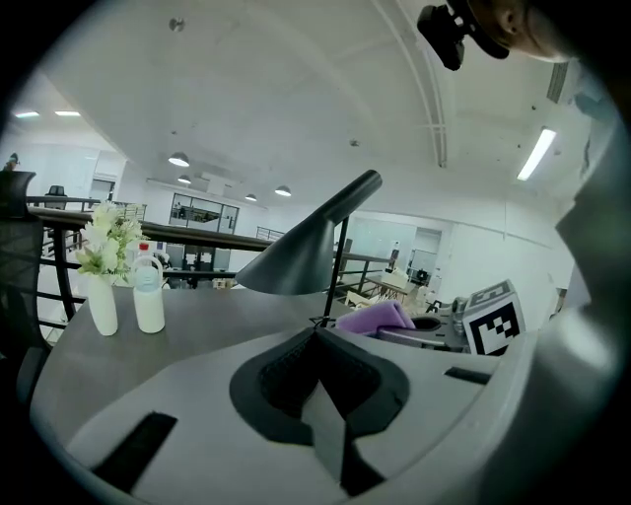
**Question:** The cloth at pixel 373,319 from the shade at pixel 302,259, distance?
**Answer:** Best guess: 0.14 metres.

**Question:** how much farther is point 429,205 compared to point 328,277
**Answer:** Approximately 2.52 metres.

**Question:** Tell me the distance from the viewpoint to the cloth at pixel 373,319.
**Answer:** Estimated at 0.21 metres.

